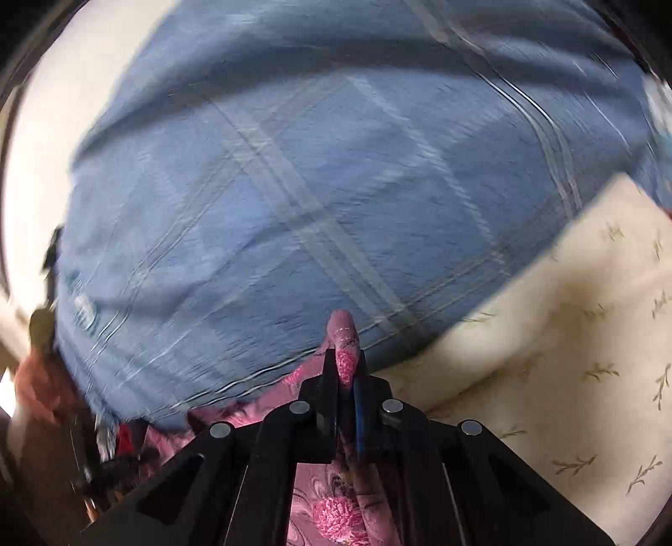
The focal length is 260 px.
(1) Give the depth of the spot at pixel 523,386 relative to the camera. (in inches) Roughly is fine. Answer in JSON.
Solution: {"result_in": 5}
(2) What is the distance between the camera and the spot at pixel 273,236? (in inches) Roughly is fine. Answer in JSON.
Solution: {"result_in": 6}
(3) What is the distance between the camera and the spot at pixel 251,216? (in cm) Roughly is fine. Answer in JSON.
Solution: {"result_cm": 15}
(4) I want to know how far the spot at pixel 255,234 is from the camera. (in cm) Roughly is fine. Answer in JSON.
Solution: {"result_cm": 15}
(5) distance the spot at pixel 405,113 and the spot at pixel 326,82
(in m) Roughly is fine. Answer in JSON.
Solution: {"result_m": 0.05}
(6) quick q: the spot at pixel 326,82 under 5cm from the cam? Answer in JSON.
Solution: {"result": false}
